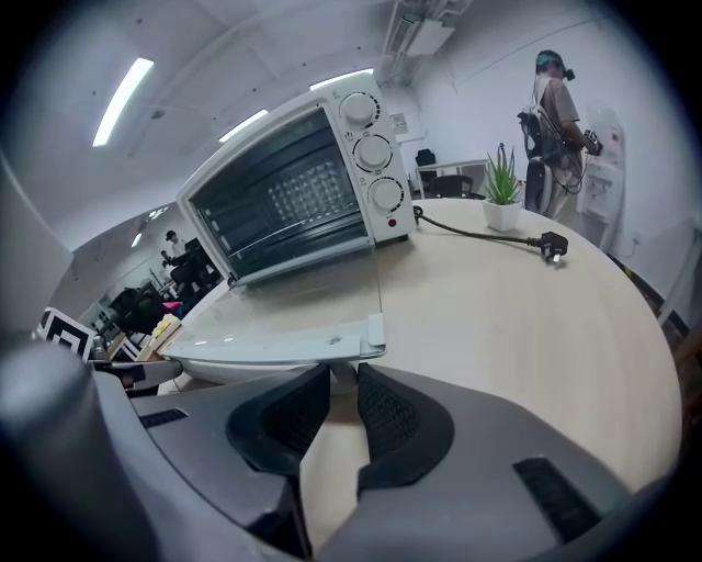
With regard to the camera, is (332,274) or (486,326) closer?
(486,326)

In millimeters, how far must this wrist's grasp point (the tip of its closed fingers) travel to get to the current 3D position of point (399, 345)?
58

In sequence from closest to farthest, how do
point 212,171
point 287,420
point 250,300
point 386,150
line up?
point 287,420 < point 386,150 < point 212,171 < point 250,300

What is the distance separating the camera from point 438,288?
170 millimetres

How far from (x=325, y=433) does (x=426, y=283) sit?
0.574 feet

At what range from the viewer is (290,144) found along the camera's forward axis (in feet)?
0.785

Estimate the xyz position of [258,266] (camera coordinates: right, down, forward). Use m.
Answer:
(-0.219, -0.040, 0.376)

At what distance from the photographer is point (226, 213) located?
0.336 metres

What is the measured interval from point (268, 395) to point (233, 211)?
0.454 m

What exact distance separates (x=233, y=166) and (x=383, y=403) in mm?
380

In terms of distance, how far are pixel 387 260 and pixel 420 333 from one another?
0.142m

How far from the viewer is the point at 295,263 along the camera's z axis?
0.309m

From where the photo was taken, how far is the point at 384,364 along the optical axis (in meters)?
0.125

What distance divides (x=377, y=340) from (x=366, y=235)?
0.214 meters

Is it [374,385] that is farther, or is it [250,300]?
[250,300]

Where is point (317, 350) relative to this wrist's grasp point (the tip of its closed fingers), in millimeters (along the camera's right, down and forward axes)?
(-12, -9, -5)

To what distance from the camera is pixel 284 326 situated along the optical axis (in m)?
0.206

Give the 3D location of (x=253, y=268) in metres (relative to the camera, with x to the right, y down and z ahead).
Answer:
(-0.228, -0.034, 0.371)

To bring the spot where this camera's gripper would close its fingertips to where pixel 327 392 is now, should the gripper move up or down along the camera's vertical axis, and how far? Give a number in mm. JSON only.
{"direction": "down", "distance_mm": 20}

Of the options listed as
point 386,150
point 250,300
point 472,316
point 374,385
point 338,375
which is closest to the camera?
point 374,385

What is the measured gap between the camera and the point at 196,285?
2.052 meters

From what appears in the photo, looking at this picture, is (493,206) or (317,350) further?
(493,206)

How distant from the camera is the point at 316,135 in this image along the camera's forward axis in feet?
0.781

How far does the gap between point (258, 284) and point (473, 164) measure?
3.279m

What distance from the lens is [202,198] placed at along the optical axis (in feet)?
0.861

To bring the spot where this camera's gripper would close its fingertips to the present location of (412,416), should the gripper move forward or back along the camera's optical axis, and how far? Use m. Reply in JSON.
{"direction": "back", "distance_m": 0.052}

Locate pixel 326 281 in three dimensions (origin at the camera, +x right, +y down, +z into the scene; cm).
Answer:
(-3.5, -0.2, 26.5)
